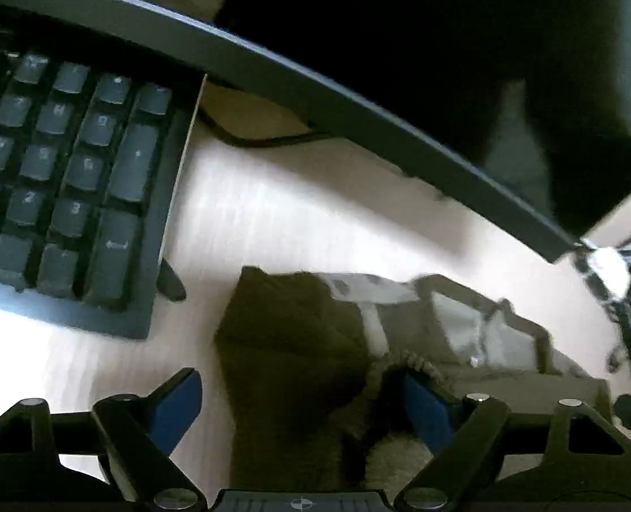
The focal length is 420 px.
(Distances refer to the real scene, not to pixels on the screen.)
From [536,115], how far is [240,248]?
153 millimetres

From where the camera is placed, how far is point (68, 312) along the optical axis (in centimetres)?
13.3

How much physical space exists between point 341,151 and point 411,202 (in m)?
0.07

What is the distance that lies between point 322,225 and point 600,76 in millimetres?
174

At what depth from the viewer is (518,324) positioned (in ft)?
0.99

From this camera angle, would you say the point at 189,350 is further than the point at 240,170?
No

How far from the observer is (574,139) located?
0.15 m

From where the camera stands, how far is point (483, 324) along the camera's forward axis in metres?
0.28

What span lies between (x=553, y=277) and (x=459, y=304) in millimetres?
185

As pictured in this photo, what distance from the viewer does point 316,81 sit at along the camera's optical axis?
0.14m

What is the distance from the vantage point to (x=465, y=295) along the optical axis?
0.28 meters

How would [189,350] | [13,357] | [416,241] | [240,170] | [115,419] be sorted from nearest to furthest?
[115,419], [13,357], [189,350], [240,170], [416,241]

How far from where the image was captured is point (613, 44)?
0.11 metres

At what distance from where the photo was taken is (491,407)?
0.297ft

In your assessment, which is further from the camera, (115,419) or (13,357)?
(13,357)

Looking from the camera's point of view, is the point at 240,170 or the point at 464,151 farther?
the point at 240,170

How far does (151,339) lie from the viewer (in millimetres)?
164

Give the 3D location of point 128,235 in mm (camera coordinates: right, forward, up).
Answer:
(-70, 146, 8)

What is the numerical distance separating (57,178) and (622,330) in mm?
602

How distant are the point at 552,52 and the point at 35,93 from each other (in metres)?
0.20

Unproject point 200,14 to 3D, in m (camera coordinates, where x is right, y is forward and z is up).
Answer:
(-0.037, 0.117, 0.080)

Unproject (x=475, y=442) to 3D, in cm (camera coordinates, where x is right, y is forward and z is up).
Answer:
(3.3, 7.5, -3.7)

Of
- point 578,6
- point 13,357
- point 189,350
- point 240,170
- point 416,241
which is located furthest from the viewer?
point 416,241
